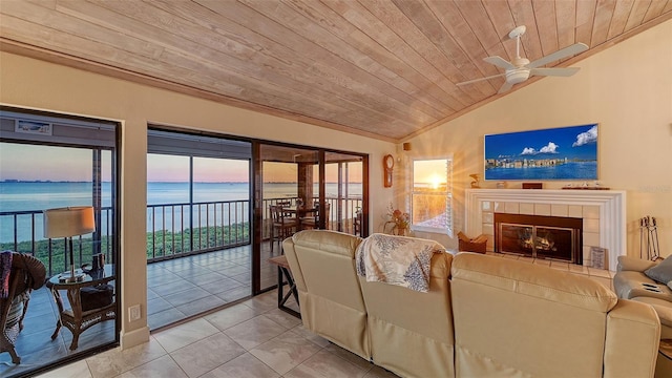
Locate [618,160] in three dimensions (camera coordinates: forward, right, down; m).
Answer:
(4.02, 4.08, -0.42)

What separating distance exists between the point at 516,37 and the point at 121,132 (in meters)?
4.12

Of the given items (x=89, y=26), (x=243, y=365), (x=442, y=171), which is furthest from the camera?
(x=442, y=171)

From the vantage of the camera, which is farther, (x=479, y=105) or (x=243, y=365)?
(x=479, y=105)

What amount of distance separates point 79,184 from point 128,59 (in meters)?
1.22

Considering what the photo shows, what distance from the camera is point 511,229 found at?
16.0 ft

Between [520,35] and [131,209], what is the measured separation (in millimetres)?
4311

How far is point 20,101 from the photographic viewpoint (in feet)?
6.29

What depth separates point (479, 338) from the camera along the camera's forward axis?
1.60 metres

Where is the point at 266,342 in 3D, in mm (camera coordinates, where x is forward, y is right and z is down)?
(2549, -638, 1406)

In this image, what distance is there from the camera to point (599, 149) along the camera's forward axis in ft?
13.6

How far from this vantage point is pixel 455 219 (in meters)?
5.41

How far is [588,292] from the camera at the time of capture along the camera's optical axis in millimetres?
1254

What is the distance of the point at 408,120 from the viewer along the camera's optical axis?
5051mm

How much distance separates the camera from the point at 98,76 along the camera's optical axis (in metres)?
2.24

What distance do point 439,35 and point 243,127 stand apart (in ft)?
7.75

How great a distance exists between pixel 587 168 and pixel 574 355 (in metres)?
4.11

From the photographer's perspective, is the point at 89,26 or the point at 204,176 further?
the point at 204,176

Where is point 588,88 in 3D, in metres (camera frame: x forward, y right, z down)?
(4.21, 3.81, -1.51)

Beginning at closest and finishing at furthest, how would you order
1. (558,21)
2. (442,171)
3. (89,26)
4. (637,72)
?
1. (89,26)
2. (558,21)
3. (637,72)
4. (442,171)

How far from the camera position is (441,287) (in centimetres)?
164

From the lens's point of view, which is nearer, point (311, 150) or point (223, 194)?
point (311, 150)

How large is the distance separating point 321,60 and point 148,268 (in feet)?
14.3
